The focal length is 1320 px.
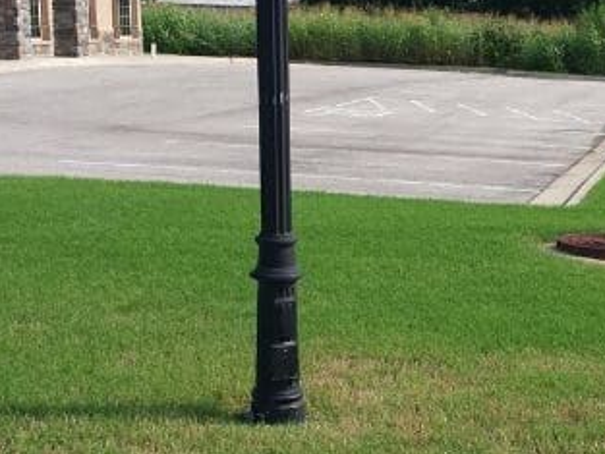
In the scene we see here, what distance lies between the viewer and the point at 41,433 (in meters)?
5.14

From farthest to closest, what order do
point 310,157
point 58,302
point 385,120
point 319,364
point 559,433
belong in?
point 385,120 > point 310,157 > point 58,302 > point 319,364 > point 559,433

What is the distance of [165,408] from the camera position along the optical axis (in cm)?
547

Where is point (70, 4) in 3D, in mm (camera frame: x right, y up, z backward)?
(-6241, 5992, -36083)

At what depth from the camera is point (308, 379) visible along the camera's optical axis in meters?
5.92

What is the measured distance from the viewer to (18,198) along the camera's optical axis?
11.1m

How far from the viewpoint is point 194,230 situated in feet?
31.5

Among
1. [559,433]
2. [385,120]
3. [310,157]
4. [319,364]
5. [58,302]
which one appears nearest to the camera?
[559,433]

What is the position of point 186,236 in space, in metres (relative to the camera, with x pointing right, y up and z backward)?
(-0.81, -0.07, -9.33)

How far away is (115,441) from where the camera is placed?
16.5 feet

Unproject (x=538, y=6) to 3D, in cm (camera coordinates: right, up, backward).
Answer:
(1029, 962, -5746)

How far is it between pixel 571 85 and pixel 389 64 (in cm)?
1150

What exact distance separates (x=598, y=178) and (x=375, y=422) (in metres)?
8.77

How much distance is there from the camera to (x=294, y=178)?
13.4 meters

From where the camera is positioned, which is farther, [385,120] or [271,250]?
[385,120]

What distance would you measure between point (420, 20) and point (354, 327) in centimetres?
3865

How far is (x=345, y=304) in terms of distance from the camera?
735 cm

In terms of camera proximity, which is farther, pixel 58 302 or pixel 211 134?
pixel 211 134

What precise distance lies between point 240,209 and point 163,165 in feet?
12.8

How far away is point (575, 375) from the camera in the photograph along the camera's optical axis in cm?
591

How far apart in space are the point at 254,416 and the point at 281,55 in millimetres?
1442

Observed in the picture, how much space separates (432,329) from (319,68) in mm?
32269

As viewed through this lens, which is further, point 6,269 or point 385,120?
point 385,120
